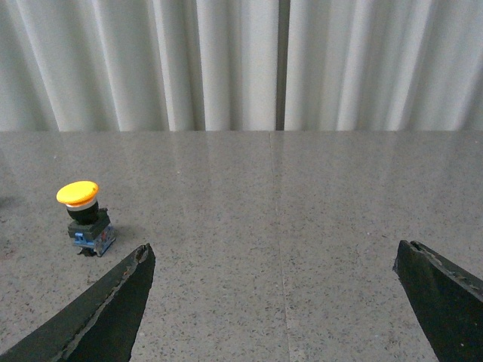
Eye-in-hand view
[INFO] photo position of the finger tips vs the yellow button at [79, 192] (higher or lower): lower
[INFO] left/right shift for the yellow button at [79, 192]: 16.8 cm left
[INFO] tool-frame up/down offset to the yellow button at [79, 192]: 8.5 cm down
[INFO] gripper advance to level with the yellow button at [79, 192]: 17.4 cm
